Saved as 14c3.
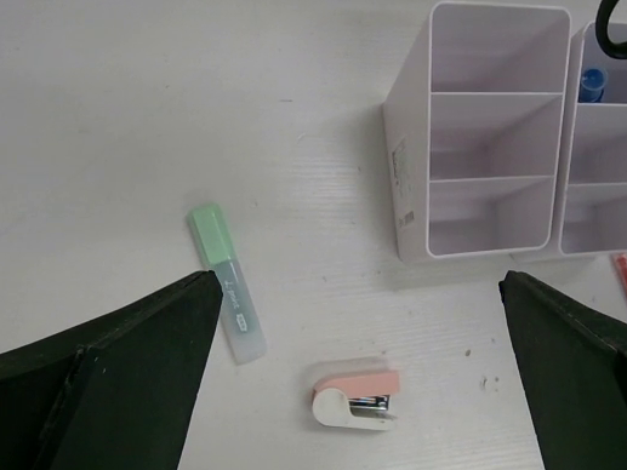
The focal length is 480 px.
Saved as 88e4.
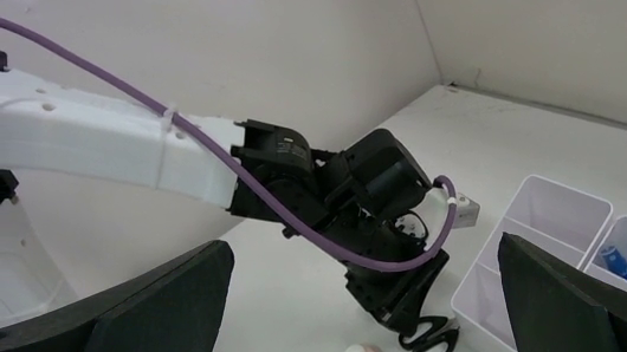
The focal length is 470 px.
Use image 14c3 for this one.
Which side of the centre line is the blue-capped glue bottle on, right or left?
right
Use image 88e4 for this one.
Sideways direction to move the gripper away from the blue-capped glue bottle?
left
